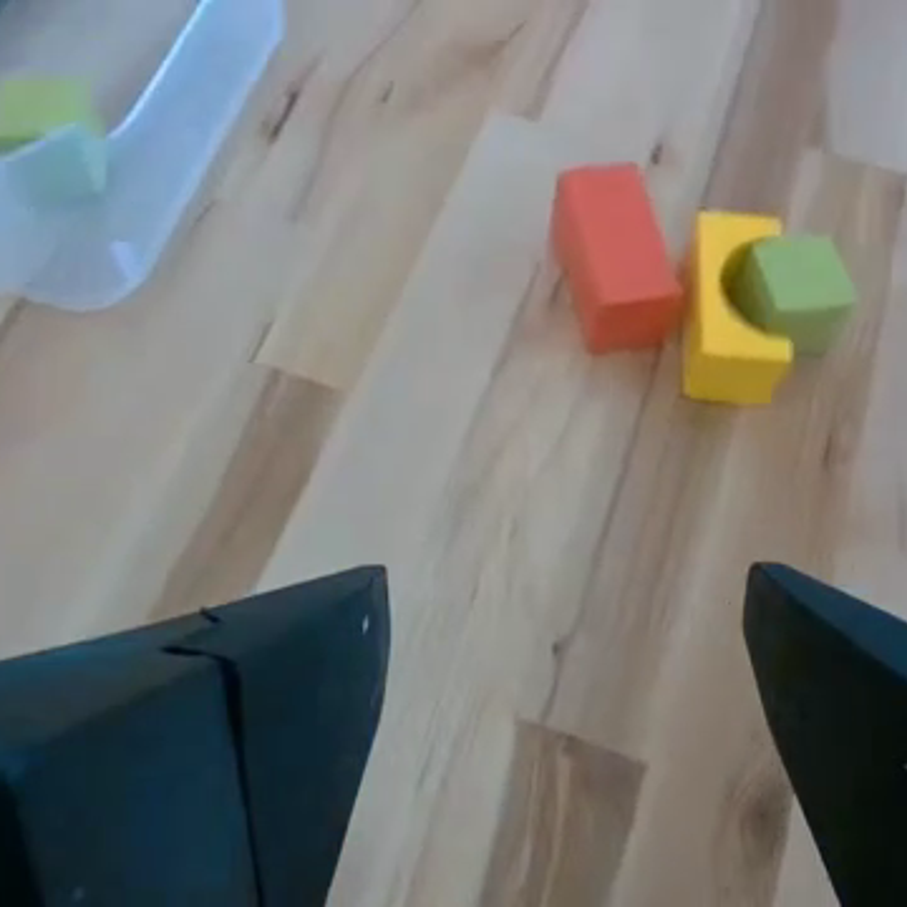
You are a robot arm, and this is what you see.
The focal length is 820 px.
Wrist camera view: which way, up or down, to aim the gripper at the green block at (794,290)? Tell me briefly.
Answer:
Shift up.
From the jaws, how far left or right is the green block at (794,290)? Tell me briefly.
Answer:
Looks like 0.091 m right.
If the end effector travels 0.08 m straight along where it's pointed, does it stop short of the yellow block at (736,356)? Answer yes or no.
Answer:
yes
Distance, please: fingertips to the red block at (616,260). Tell me briefly.
Answer:
0.196 m away.
How far to the left or right of where the gripper is pointing is the yellow block at (736,356)? Tell me briefly.
Answer:
Maybe 0.068 m right.
What's the remaining forward stroke to the green block at (794,290)? Tell me briefly.
Answer:
0.184 m forward.
